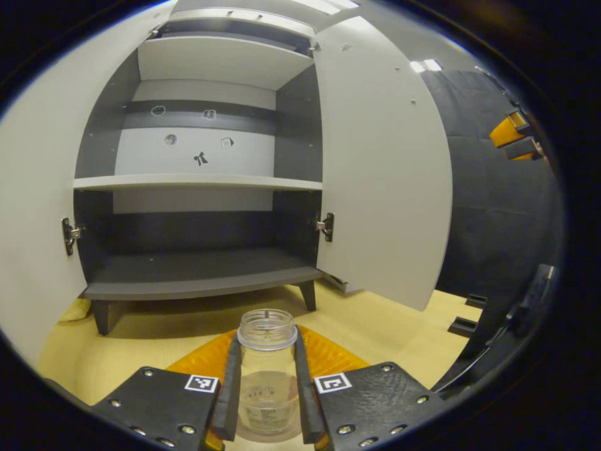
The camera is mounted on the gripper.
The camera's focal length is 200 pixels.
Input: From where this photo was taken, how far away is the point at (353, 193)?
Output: Maybe 36.0 cm.
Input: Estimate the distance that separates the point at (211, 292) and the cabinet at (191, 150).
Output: Roughly 47.5 cm.
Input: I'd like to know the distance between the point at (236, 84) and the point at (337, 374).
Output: Best guess: 84.3 cm.
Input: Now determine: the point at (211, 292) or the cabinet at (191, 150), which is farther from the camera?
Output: Farther: the cabinet at (191, 150)
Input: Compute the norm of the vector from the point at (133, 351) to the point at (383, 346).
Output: It comes to 49.8 cm.
